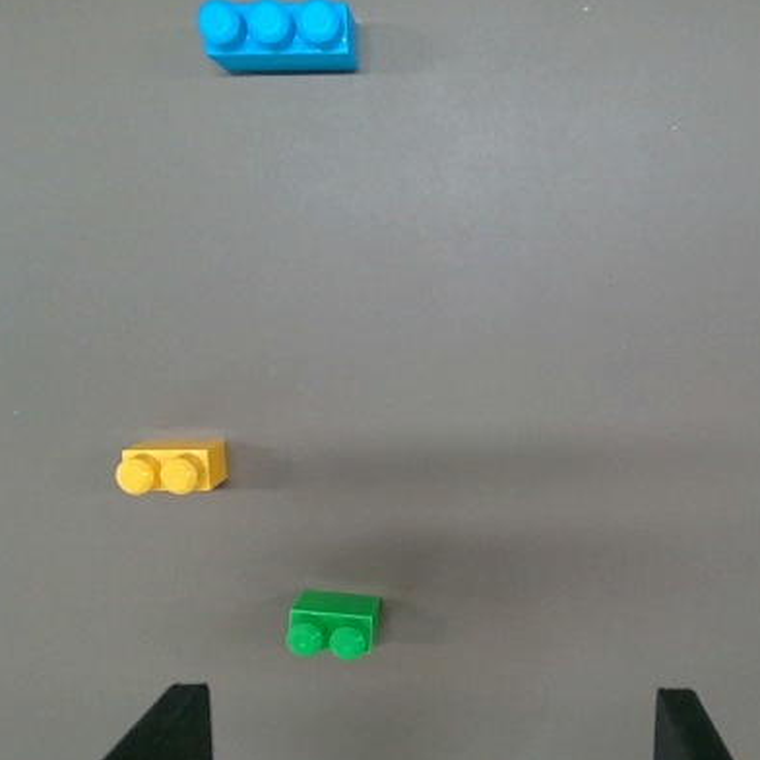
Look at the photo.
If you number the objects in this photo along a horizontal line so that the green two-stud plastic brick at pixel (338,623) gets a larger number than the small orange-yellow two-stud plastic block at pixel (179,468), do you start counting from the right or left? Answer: Left.
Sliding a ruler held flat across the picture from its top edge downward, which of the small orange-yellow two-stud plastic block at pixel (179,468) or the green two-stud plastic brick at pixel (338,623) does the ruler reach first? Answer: The small orange-yellow two-stud plastic block.
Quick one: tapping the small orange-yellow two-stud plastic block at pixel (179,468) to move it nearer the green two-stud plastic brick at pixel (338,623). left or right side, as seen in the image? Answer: Left.
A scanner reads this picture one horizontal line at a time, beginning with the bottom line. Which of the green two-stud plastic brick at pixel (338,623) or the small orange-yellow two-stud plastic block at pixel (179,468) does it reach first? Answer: The green two-stud plastic brick.
